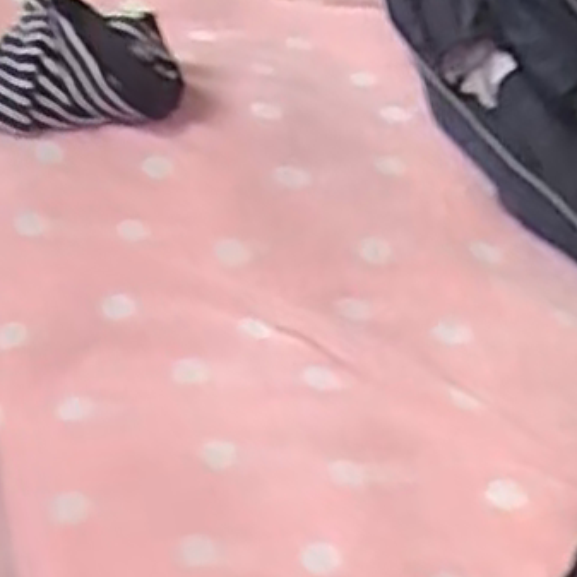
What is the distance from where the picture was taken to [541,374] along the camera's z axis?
2.617 ft

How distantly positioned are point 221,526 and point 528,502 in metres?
0.185

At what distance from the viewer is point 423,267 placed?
85.8cm

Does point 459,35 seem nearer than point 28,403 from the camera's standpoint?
No

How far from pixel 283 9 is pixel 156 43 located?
212mm

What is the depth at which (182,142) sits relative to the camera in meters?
0.911

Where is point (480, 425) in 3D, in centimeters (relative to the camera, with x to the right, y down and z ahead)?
(12.1, 8.7, 76.4)

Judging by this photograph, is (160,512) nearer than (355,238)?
Yes

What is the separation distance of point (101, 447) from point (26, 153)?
285 mm

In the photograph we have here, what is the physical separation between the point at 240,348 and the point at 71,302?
126 millimetres

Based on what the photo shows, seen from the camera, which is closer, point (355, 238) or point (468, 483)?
point (468, 483)

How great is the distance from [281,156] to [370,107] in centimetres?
10.7

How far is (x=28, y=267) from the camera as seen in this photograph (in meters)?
0.856

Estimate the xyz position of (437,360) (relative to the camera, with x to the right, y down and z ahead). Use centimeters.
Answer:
(9.8, 4.8, 79.8)

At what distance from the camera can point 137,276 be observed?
0.825 m

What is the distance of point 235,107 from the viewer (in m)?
0.952

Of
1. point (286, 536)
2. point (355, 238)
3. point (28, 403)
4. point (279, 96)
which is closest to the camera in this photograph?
point (286, 536)

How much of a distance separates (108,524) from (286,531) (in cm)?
10.7

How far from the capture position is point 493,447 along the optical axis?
2.460 ft

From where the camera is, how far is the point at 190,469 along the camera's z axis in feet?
2.378

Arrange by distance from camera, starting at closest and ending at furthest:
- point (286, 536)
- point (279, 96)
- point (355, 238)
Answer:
point (286, 536), point (355, 238), point (279, 96)

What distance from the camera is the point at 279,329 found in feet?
2.652

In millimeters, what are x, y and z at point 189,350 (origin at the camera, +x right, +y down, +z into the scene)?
(-66, 41, 789)
